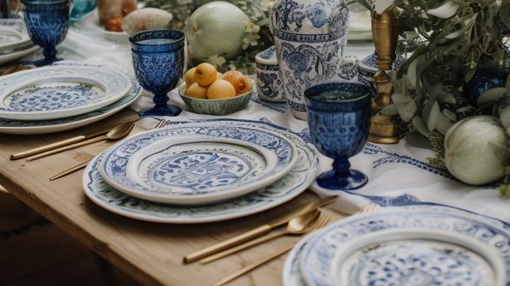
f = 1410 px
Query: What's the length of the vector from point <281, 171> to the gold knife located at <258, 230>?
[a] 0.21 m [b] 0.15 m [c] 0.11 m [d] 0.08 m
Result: c
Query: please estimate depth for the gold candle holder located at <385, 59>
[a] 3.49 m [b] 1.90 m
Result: b
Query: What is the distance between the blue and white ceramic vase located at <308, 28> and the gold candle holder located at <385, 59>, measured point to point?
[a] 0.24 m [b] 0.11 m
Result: b
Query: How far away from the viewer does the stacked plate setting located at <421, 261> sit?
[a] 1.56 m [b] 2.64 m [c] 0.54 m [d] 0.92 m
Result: a
